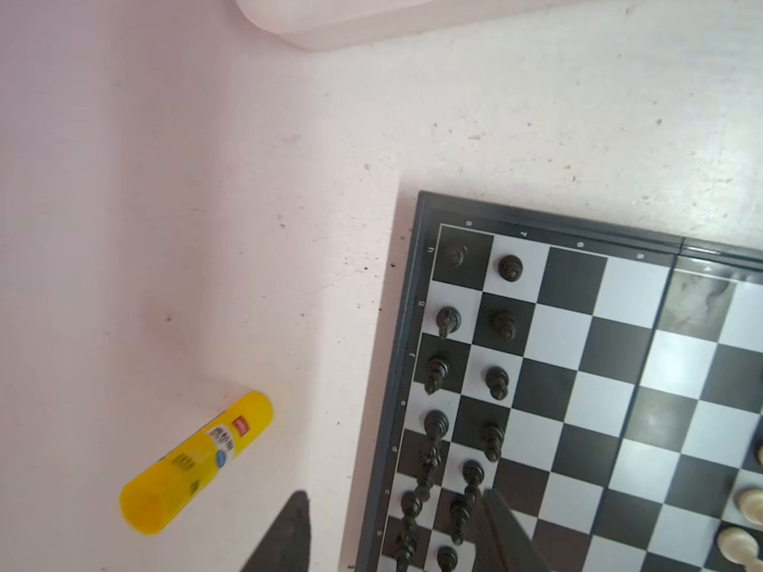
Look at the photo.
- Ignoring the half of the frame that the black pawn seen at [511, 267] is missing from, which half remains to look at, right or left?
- Right.
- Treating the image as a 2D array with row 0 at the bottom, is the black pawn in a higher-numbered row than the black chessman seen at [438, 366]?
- Yes.
